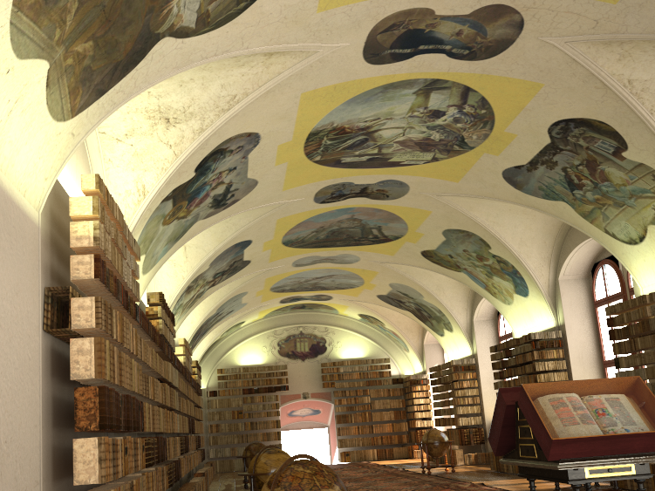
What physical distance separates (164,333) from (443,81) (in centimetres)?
785

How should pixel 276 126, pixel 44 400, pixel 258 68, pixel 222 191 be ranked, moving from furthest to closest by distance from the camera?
pixel 222 191 → pixel 276 126 → pixel 258 68 → pixel 44 400

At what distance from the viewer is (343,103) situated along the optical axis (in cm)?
1409

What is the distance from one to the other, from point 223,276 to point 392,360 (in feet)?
54.9

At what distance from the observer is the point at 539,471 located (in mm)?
8093

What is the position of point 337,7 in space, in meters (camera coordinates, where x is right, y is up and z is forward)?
(0.14, 3.25, 10.68)

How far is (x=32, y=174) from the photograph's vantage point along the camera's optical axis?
7804 mm

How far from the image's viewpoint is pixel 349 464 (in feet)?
112

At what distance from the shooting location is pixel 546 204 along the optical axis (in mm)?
18119

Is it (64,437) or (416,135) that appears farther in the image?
(416,135)

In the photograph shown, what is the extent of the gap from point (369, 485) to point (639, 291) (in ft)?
29.6

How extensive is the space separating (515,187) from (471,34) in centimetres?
645

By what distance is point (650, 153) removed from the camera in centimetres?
1433

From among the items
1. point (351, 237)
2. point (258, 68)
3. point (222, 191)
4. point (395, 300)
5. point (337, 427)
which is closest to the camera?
point (258, 68)

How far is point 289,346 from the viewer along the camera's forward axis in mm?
38250

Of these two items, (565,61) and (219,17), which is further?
(565,61)

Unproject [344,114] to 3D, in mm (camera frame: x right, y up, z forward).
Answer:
(321, 2454, 14651)

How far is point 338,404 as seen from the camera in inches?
1458

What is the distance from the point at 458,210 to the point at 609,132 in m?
6.44

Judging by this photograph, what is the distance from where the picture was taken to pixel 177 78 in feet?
37.2

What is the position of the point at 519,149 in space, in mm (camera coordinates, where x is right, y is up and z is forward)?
(3952, 1974, 16254)

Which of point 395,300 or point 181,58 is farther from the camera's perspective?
point 395,300

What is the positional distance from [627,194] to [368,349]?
24.0 m
